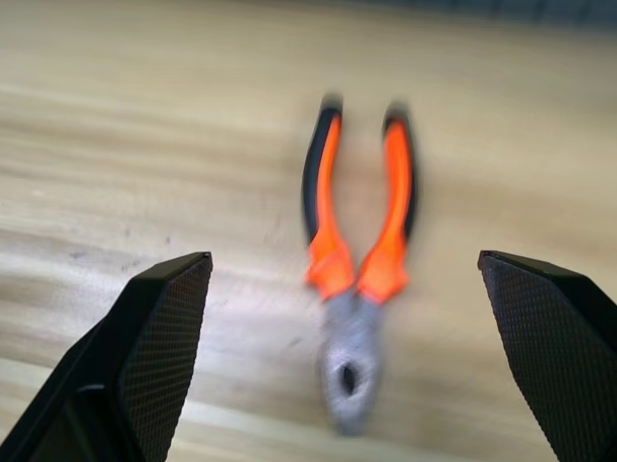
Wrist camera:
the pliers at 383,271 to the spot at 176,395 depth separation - 0.105 meters
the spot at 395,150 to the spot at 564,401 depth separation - 0.134 meters
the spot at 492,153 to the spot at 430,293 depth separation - 0.030 meters
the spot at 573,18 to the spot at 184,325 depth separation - 0.160 meters
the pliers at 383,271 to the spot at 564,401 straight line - 0.111 meters
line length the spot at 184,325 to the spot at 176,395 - 0.013 meters
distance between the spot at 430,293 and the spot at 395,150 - 0.074 meters
